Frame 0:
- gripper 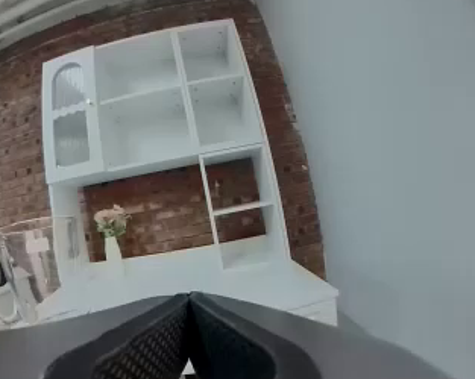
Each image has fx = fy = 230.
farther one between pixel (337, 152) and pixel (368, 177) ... pixel (337, 152)
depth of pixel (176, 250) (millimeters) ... 1141
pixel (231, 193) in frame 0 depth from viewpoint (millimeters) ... 1272
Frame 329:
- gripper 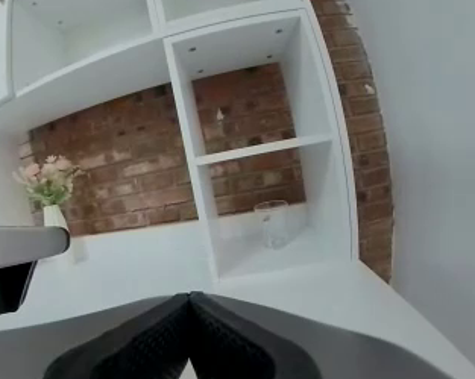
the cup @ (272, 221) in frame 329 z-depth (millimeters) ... 640
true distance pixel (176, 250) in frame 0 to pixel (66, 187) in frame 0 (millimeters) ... 669
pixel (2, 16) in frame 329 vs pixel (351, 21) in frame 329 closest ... pixel (2, 16) in frame 329
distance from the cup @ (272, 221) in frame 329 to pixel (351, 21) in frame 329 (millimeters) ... 739
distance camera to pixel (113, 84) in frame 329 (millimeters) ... 520
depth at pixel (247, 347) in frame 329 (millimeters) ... 67
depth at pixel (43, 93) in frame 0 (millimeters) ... 834
